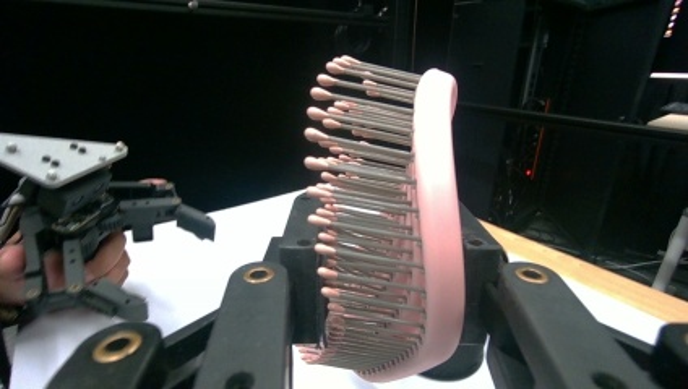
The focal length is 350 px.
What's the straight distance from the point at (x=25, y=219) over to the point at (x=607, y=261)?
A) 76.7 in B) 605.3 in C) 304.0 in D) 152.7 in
A
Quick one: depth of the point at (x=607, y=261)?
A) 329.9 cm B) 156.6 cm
B
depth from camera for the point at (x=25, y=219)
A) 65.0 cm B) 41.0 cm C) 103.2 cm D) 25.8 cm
D
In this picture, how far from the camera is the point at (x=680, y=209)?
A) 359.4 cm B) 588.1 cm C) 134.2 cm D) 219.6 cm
C
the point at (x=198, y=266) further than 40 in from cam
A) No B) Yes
A
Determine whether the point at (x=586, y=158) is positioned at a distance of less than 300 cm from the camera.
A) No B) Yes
B
